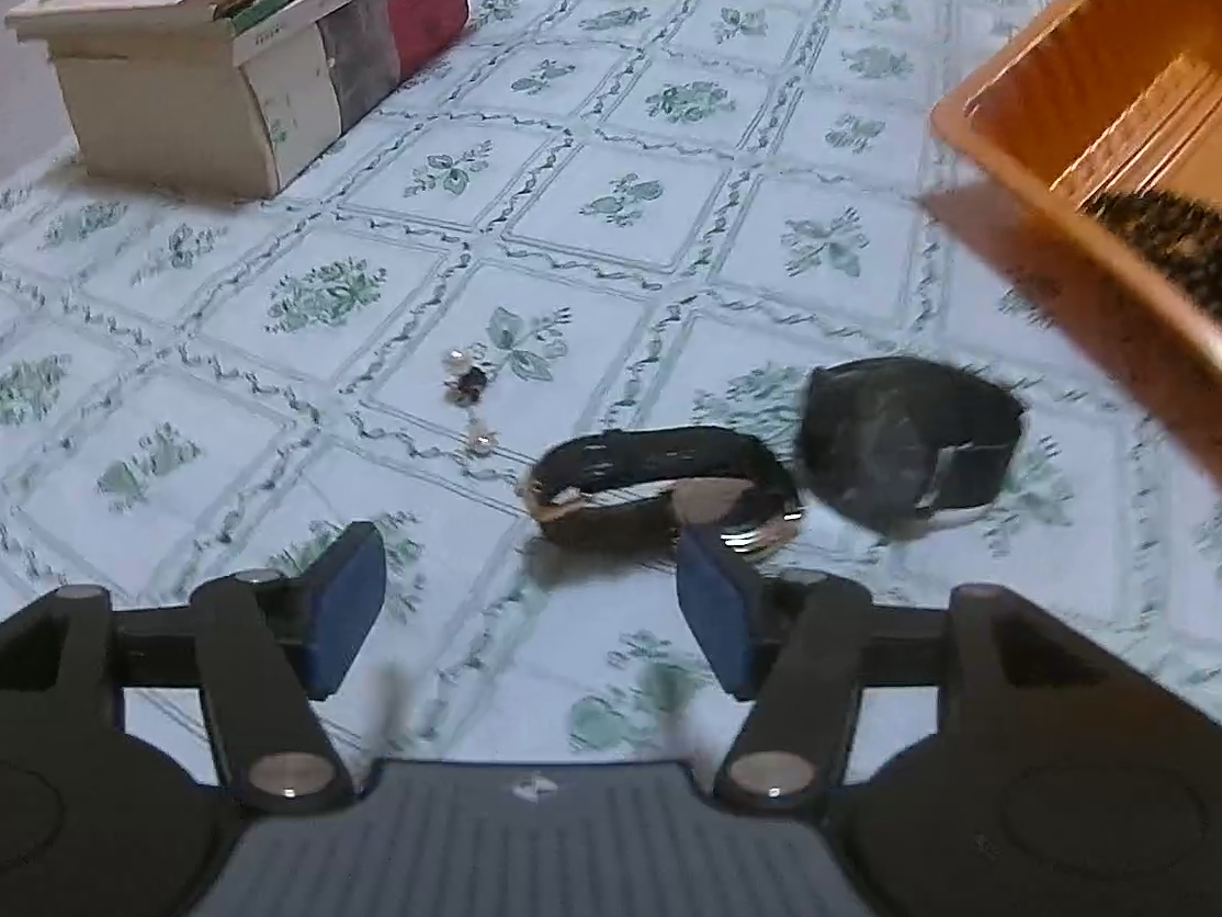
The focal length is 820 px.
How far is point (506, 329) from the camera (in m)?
0.282
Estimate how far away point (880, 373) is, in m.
0.202
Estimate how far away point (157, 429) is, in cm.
25.9
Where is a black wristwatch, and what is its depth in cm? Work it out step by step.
Pixel: (733, 489)
Edges: (521, 484), (797, 493)
Span in pixels = sqrt((797 - 521)^2 + (493 - 484)^2) = 276 px
Real span: about 6.8 cm
Depth = focal length * real span / span in pixels = 820 * 6.8 / 276 = 20.2 cm
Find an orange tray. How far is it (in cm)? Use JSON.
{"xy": [1202, 64], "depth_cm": 28.3}
